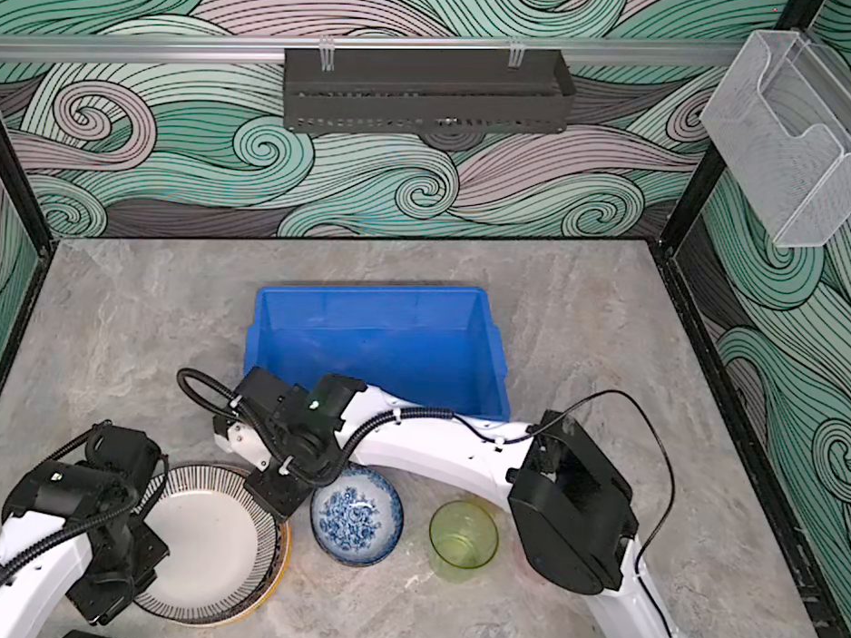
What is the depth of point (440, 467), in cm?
57.1
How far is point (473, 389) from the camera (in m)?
1.031
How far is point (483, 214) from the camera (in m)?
1.234
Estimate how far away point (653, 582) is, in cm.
84.7
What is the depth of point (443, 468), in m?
0.569
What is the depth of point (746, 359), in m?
1.067
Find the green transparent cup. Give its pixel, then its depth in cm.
(464, 535), 87.2 cm
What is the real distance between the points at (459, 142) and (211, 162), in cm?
42.9
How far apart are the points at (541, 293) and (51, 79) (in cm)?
87.9
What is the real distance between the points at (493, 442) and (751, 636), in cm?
54.4
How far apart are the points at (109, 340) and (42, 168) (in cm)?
33.6
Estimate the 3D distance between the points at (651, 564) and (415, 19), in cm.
81.1
